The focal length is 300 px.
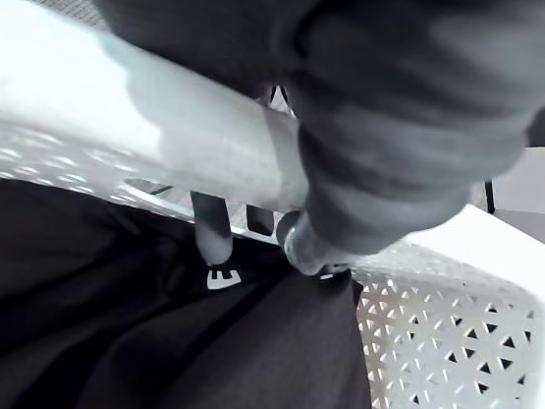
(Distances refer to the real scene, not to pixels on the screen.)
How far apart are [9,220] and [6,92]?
13.6 cm

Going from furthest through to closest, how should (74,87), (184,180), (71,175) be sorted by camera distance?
1. (71,175)
2. (184,180)
3. (74,87)

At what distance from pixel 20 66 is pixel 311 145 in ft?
0.21

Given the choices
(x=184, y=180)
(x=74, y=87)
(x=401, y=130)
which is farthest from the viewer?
(x=184, y=180)

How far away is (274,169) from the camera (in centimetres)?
9.0

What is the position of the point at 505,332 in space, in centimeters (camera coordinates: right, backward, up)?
(13.4, -15.7, -7.4)

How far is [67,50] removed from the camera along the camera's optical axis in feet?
0.24

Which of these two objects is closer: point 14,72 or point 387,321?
point 14,72

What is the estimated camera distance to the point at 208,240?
133 mm

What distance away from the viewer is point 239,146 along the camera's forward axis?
87mm

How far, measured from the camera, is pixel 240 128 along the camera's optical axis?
0.09 m

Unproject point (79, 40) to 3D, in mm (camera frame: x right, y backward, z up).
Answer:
(-44, -73, 37)

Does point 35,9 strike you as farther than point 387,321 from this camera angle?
No

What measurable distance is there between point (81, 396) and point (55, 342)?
4.1cm

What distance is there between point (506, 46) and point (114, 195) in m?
0.17

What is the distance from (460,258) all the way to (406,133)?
0.09 m

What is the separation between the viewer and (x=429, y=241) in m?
0.11

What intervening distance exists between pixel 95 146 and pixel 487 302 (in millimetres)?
208

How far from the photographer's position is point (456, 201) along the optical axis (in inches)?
2.59

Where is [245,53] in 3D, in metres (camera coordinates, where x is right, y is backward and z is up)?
(-0.005, -0.065, 0.031)

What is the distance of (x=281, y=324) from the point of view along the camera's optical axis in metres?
0.14

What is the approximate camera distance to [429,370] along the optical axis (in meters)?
0.18
